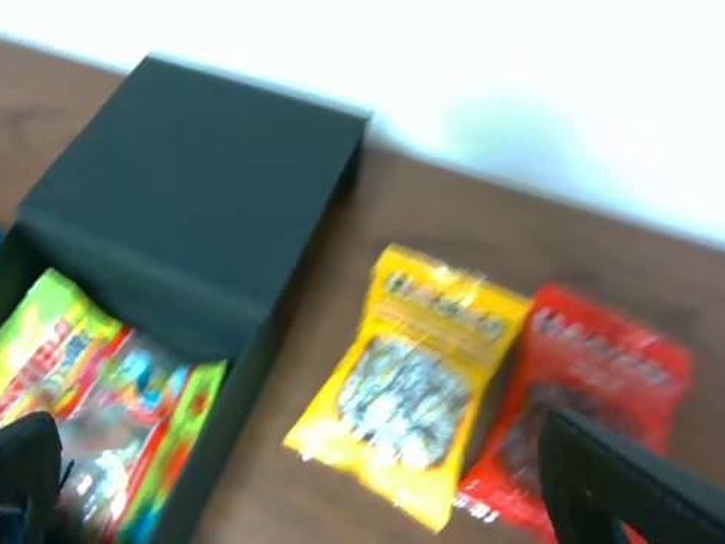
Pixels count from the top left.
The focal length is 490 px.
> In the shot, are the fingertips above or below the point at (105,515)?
above
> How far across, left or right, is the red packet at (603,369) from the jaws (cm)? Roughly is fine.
21 cm right
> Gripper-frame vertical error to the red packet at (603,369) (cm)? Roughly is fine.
13 cm down
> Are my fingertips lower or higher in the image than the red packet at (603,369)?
lower
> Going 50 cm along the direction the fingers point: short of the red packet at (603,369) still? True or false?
false
